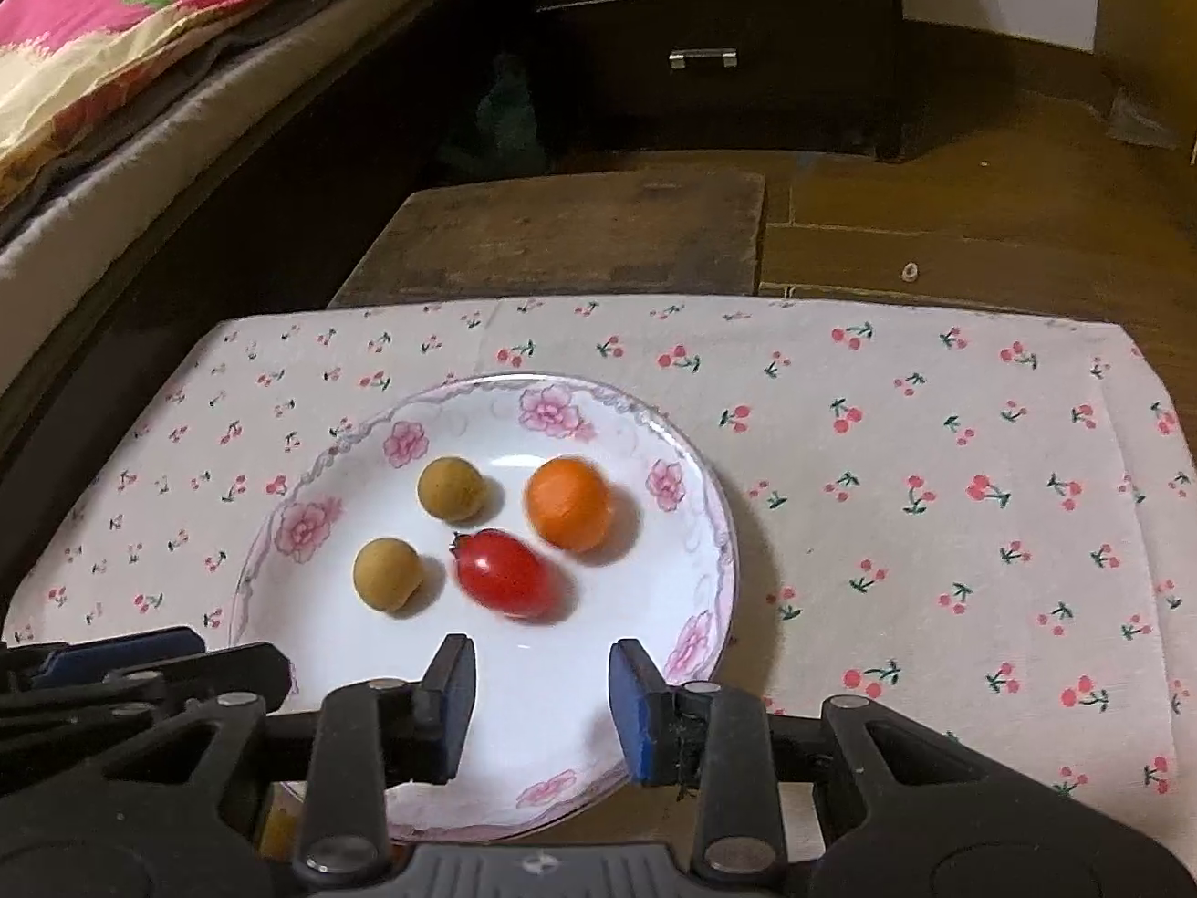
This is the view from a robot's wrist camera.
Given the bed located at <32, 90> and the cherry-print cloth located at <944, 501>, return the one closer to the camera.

cherry-print cloth

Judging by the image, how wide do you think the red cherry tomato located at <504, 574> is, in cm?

2.7

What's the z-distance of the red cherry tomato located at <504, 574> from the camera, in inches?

9.3

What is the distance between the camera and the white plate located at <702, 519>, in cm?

22.7

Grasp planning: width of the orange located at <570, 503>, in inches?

1.4

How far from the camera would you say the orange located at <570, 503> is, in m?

0.244

